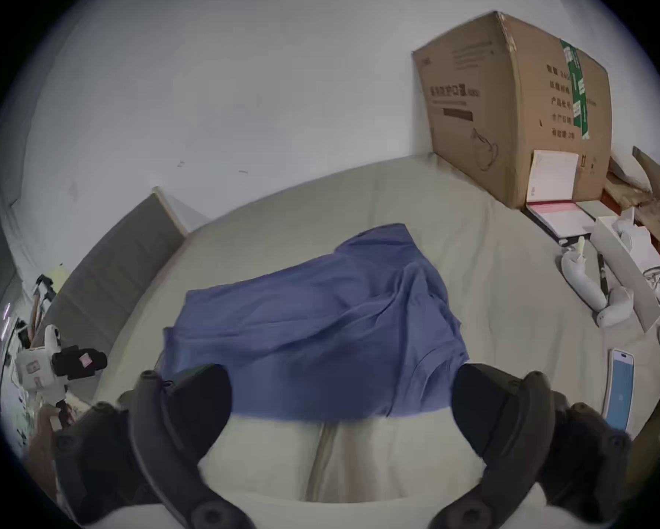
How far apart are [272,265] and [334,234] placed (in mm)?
175

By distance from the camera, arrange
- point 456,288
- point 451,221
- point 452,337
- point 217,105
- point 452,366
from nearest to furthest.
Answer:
point 452,366 → point 452,337 → point 456,288 → point 451,221 → point 217,105

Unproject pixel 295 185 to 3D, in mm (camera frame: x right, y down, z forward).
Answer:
(-175, -398, 1005)

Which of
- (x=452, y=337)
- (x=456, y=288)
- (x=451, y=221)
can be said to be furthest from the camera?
(x=451, y=221)

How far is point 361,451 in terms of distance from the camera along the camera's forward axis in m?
0.18

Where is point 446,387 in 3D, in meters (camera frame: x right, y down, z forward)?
(0.134, 0.142, 0.191)

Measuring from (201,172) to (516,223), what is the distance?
4.374 feet

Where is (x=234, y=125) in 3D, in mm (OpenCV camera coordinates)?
(-455, -654, 794)

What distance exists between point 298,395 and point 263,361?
9.1 cm

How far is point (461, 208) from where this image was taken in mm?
453

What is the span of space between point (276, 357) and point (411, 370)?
20.6cm

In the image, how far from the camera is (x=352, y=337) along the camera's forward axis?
291mm

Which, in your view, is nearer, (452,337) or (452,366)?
(452,366)

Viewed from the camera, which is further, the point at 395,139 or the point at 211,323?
the point at 395,139

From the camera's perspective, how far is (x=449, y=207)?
46.9cm

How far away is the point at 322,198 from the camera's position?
0.74 metres

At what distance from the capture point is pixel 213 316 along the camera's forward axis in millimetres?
449

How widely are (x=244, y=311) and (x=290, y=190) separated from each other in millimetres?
697

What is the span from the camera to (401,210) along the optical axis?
520mm

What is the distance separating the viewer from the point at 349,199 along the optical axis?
66.1 cm

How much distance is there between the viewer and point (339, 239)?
50.3 cm

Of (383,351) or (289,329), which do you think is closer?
(383,351)

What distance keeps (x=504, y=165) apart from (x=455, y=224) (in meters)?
0.23
